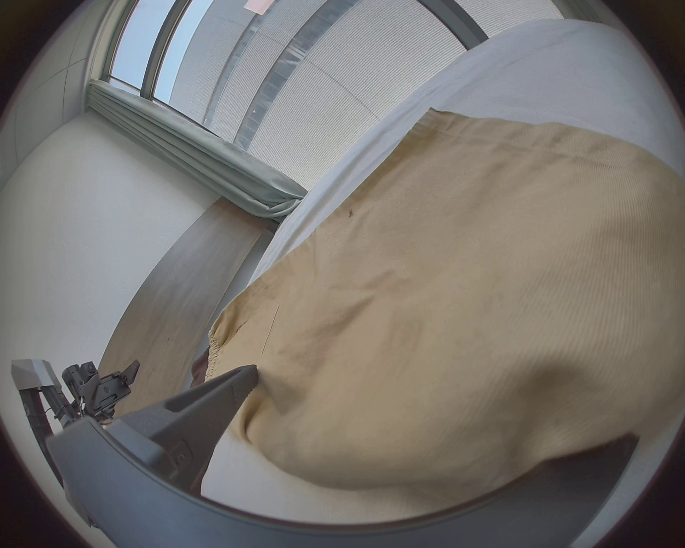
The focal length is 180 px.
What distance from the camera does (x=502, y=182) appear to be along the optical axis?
0.07 m

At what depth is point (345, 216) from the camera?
0.631 ft

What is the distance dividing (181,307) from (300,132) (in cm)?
113.1

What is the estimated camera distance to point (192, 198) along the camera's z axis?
37.79 inches

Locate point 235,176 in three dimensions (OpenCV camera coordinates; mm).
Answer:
(-664, -616, 974)

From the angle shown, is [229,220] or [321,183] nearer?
[321,183]

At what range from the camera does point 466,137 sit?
0.09 meters

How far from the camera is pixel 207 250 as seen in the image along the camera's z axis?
0.89 meters

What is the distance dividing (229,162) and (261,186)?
25.5 cm

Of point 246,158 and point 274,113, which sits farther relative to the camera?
point 246,158

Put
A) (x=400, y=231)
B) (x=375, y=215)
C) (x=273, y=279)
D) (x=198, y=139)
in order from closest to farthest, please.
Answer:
(x=400, y=231) < (x=375, y=215) < (x=273, y=279) < (x=198, y=139)

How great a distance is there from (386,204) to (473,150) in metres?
0.07

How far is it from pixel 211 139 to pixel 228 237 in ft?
2.09

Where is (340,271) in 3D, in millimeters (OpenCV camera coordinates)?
(-1, -2, 114)

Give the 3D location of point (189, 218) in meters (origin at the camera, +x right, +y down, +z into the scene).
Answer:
(-0.930, -0.343, 0.904)

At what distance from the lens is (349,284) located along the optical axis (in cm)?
10.3

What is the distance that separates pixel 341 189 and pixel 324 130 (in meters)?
0.82

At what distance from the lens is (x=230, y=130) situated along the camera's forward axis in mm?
878

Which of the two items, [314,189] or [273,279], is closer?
[273,279]

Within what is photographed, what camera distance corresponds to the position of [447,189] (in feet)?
0.30

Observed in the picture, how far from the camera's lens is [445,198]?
9.3 cm

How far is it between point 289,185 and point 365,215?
1.15 metres

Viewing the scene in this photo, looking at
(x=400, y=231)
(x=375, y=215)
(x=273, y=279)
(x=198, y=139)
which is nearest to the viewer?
(x=400, y=231)
